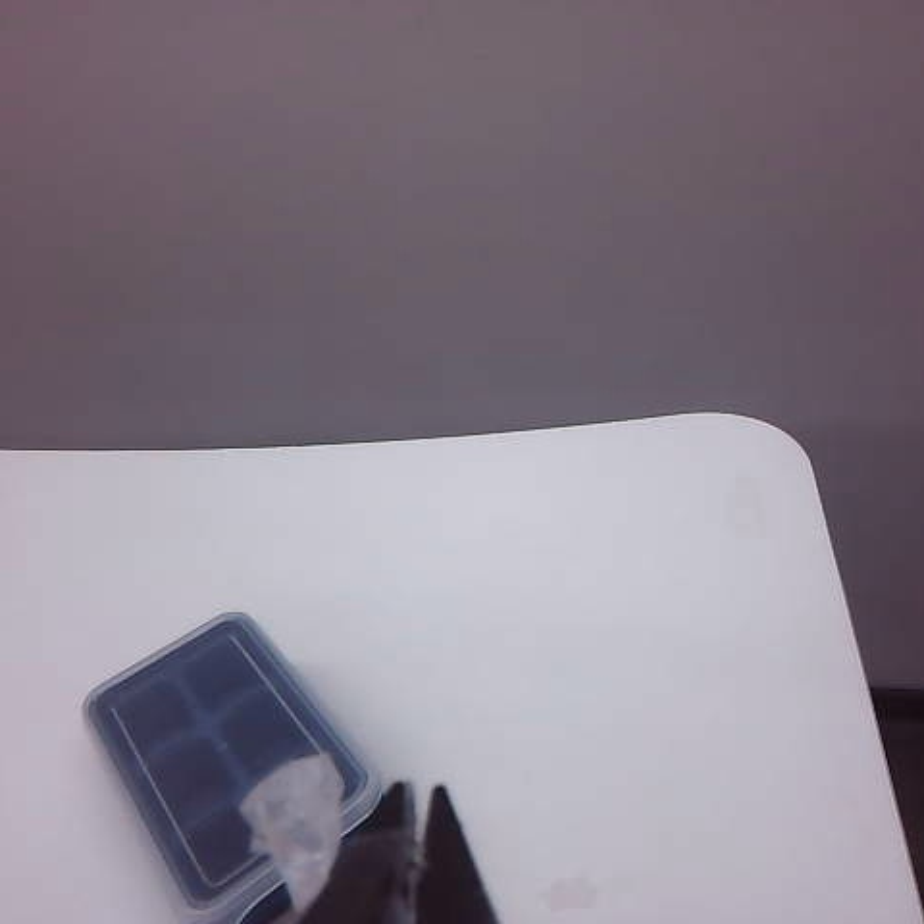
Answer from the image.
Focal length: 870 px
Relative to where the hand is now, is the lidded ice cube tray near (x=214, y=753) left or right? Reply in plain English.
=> Compared with the jaws, the lidded ice cube tray near (x=214, y=753) is off to the left.
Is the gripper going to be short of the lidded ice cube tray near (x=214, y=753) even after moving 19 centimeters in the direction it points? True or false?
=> false
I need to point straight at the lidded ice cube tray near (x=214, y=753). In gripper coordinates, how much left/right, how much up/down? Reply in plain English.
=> To center the lidded ice cube tray near (x=214, y=753) on the tool axis, the gripper moves 9.1 centimeters to the left and 16.1 centimeters down.
